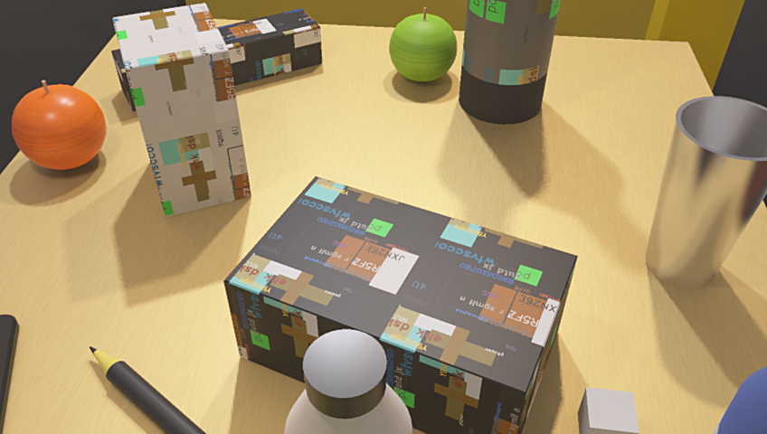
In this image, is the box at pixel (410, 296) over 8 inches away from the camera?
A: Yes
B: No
A: Yes
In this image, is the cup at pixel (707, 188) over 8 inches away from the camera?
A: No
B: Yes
B: Yes
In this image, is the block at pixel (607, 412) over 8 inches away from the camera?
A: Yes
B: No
A: Yes
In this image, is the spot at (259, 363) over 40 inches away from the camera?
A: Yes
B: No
B: No
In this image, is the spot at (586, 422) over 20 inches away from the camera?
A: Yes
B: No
B: No
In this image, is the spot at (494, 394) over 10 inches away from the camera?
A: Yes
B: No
A: Yes
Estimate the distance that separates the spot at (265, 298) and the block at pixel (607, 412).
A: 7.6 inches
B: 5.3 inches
A: 7.6 inches
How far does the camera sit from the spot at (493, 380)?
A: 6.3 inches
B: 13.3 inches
B: 13.3 inches
